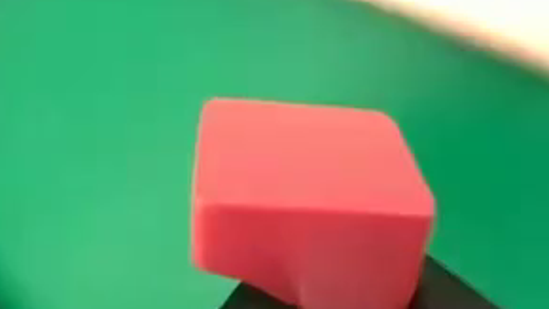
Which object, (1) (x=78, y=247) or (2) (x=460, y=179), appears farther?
(1) (x=78, y=247)

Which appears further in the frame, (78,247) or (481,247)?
(78,247)

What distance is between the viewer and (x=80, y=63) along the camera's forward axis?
204mm

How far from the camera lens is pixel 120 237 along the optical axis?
0.661 ft

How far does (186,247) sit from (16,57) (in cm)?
8.8

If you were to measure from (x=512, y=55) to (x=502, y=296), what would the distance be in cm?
6.7

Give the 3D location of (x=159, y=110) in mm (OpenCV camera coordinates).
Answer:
(-36, -14, 196)

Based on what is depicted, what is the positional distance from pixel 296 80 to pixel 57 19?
8.5 cm

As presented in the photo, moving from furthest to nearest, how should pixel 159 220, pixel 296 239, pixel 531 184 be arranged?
pixel 159 220
pixel 531 184
pixel 296 239

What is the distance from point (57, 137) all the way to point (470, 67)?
13.4 centimetres

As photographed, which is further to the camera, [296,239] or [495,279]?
[495,279]

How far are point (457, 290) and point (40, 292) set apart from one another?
17.0 cm

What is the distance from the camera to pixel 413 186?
0.083 meters

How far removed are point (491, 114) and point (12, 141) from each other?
6.16 inches

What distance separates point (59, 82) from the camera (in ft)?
0.675

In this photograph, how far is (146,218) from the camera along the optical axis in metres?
0.198

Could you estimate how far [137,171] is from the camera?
7.82 inches

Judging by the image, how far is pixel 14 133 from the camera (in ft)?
0.694

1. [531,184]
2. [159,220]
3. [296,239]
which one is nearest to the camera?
[296,239]

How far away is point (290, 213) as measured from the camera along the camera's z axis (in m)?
0.075

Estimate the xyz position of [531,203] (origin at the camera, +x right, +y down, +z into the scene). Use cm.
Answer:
(7.0, 1.4, 16.7)

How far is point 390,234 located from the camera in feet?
0.252

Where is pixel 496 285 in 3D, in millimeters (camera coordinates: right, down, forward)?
(62, 37, 170)
